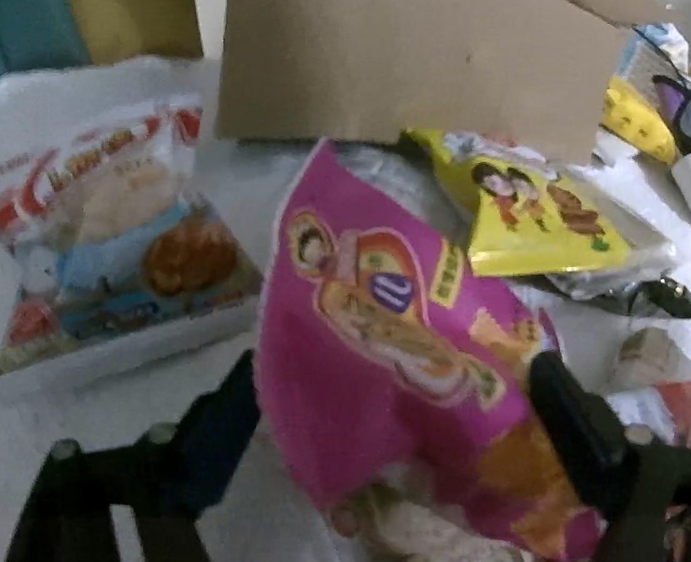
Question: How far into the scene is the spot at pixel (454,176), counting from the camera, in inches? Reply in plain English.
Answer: The spot at pixel (454,176) sits 6.0 in from the camera.

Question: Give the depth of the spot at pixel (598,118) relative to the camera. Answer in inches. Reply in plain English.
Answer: The spot at pixel (598,118) appears at a camera distance of 8.6 in.

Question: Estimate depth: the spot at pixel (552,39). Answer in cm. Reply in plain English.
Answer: The distance between the lens and the spot at pixel (552,39) is 17.1 cm.

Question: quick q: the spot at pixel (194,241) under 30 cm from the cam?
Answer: yes

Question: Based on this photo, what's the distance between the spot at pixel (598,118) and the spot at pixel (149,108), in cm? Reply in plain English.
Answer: In the real scene, the spot at pixel (598,118) and the spot at pixel (149,108) are separated by 28.7 cm, point to point.

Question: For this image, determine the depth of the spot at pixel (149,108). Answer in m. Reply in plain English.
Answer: The depth of the spot at pixel (149,108) is 0.139 m.

